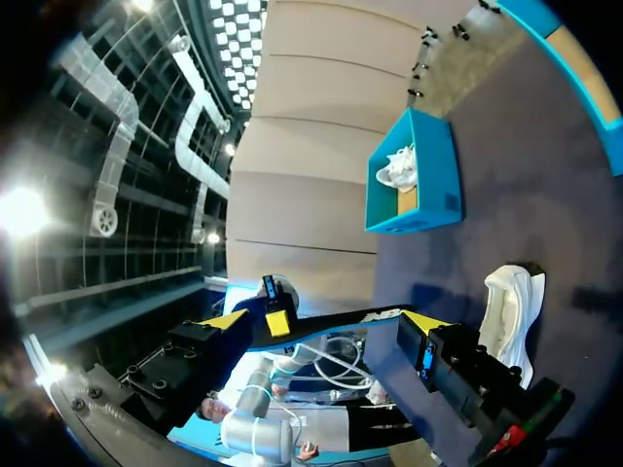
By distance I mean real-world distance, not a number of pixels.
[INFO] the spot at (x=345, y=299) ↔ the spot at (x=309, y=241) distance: 0.7 metres
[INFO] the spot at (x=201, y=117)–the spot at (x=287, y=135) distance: 4.0 metres
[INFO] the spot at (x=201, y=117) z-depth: 3.9 metres
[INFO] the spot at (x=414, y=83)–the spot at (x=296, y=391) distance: 4.0 metres
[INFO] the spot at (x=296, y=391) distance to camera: 2.0 metres
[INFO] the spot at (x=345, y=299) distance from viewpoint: 2.1 metres
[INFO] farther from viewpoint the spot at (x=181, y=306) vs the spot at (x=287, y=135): the spot at (x=181, y=306)
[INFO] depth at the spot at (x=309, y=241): 2.0 metres
